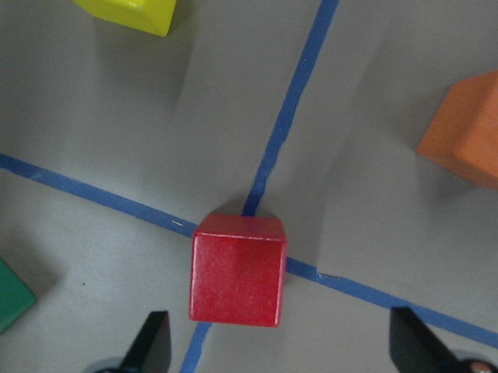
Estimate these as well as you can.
**Question:** Please find the distance between the red block @ column 239, row 252 and the gripper's fingertips. I need it in metres.
**Answer:** 0.040

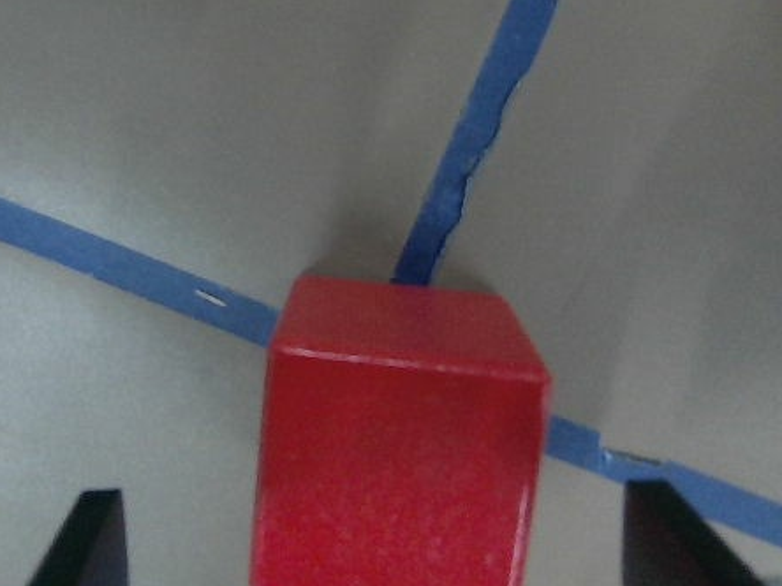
**Question:** Please find the distance between the red block @ column 404, row 426 and the gripper's fingertips. I need it in metres.
**Answer:** 0.028

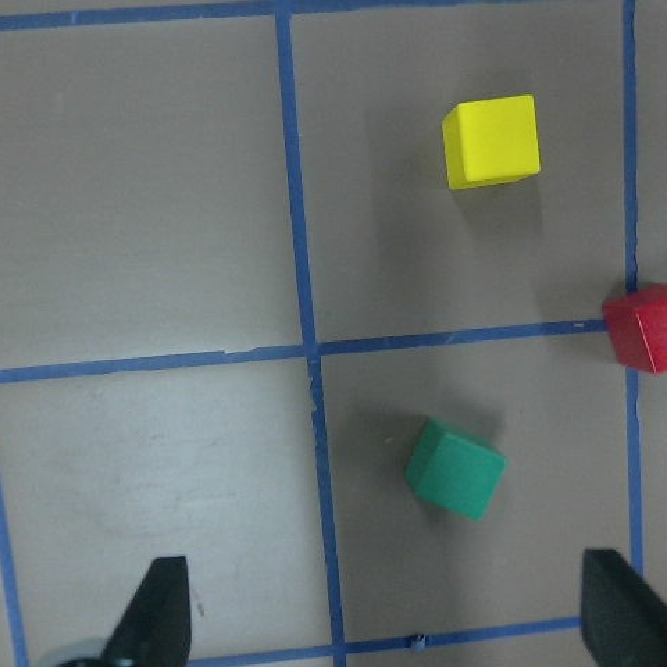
**Question:** Please find the distance between the red block @ column 662, row 332 and the gripper's fingertips. I need it in metres.
**Answer:** 0.351

